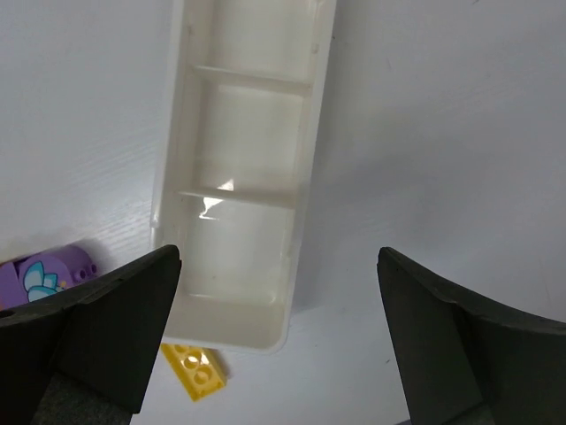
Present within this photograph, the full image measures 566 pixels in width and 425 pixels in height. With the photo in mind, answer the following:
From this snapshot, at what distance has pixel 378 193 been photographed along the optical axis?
0.941 feet

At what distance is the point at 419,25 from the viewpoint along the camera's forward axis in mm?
274

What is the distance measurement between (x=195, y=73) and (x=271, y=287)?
0.177m

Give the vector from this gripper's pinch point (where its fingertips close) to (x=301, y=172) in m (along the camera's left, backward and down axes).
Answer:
(-0.012, -0.075, -0.043)

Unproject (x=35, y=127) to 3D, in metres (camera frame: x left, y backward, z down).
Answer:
(0.204, -0.274, -0.065)

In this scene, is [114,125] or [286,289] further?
[114,125]

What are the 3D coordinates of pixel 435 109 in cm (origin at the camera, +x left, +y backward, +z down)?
(-11.8, -28.1, -8.2)

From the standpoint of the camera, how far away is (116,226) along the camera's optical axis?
28.4 centimetres

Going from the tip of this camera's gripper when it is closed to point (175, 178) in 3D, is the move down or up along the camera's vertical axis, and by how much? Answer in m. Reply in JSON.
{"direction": "up", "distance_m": 0.041}

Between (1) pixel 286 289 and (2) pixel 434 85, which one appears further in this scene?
(2) pixel 434 85

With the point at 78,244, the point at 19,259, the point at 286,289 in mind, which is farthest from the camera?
the point at 78,244

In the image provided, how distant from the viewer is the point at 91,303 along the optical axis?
85 mm

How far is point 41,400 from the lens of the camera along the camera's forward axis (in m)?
0.070

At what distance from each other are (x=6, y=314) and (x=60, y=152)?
0.245m

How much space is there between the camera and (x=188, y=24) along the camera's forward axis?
8.96 inches

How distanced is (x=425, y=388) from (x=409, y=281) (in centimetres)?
3.0

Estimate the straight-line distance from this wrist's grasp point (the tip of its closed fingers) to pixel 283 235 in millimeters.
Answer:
135

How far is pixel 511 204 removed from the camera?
291mm

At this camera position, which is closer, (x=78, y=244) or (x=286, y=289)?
(x=286, y=289)

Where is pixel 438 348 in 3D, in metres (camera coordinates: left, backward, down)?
(-0.038, -0.088, 0.035)

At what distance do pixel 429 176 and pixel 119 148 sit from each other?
253mm

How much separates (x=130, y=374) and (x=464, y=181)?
0.908 feet

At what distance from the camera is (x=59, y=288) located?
25.6cm

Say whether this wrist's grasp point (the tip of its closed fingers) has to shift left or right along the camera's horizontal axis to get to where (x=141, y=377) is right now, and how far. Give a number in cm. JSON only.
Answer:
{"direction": "left", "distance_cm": 4.3}

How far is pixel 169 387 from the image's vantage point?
29.9 cm

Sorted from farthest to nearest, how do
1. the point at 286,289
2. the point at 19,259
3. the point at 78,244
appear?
the point at 78,244 → the point at 19,259 → the point at 286,289

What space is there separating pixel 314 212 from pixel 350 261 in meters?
0.052
